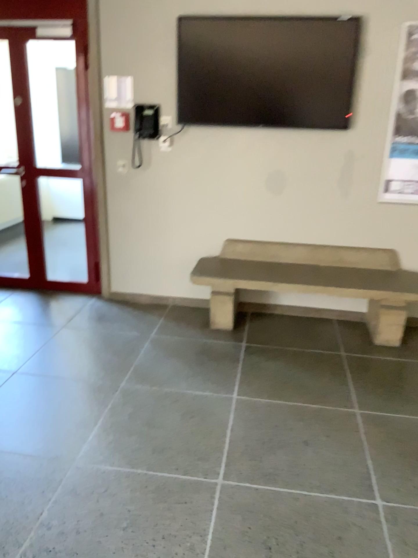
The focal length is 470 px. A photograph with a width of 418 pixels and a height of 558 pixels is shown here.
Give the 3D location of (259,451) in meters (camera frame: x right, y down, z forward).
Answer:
(0.25, 0.87, 2.28)

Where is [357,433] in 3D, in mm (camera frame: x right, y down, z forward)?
(771, 832, 2416)

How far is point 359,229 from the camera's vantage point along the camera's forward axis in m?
3.61

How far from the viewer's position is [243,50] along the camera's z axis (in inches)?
129

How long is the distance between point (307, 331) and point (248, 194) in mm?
1161

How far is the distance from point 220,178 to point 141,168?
64 cm

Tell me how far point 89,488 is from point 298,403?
1225 millimetres

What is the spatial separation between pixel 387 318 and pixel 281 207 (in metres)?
1.15

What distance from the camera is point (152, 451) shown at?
226 centimetres

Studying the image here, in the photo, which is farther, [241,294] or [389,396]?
[241,294]

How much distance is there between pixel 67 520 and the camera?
1.85 metres

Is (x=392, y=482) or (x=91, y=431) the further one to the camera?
(x=91, y=431)

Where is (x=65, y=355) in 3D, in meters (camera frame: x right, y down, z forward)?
(-0.96, 0.55, 3.12)

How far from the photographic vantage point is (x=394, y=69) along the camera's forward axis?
3232 mm

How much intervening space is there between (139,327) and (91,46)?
2.16 m

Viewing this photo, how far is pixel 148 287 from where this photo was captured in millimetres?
4055

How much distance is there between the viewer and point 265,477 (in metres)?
2.11

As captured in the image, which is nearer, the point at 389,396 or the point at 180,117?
the point at 389,396

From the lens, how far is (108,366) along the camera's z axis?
302cm

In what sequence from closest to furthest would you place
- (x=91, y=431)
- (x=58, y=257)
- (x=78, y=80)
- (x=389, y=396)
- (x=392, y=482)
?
(x=392, y=482) < (x=91, y=431) < (x=389, y=396) < (x=78, y=80) < (x=58, y=257)

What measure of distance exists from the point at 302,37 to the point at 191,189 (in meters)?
1.34

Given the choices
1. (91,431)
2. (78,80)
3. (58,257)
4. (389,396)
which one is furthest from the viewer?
(58,257)

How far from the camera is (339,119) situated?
10.9ft
